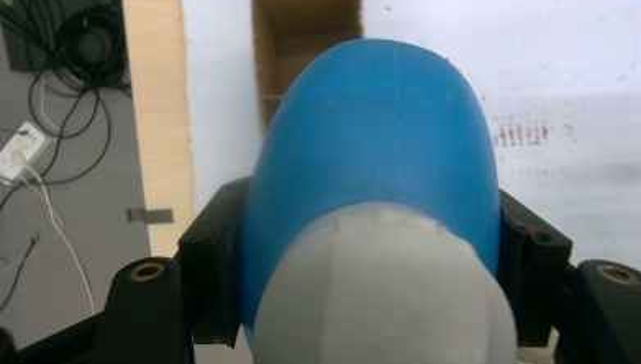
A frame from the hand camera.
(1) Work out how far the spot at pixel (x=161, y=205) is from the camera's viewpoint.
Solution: It's 529 mm away.
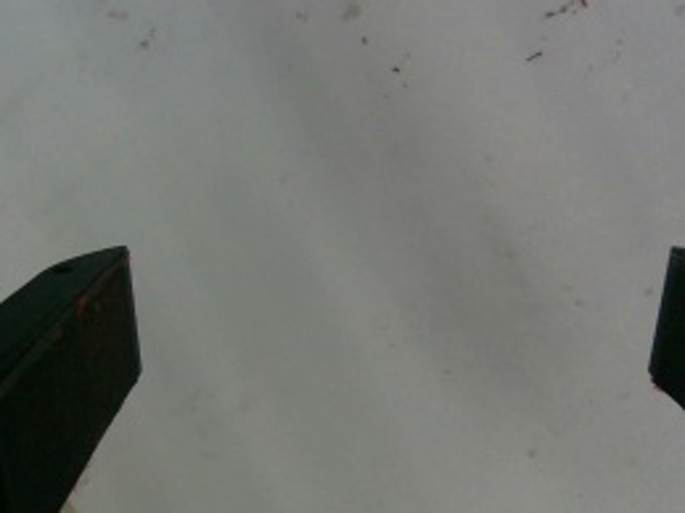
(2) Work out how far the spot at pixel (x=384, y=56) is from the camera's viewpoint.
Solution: It's 195 mm away.
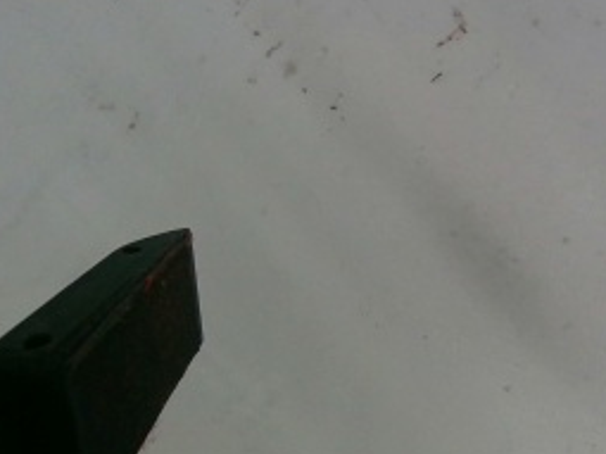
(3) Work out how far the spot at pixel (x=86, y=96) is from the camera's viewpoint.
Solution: It's 243 mm away.
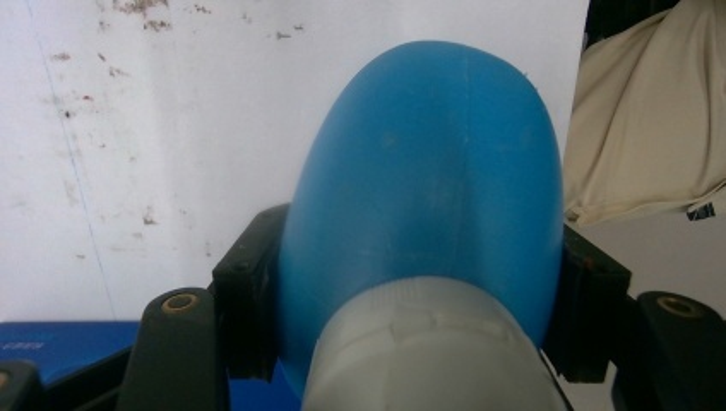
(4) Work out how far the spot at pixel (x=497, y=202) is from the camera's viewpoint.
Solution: It's 73 mm away.
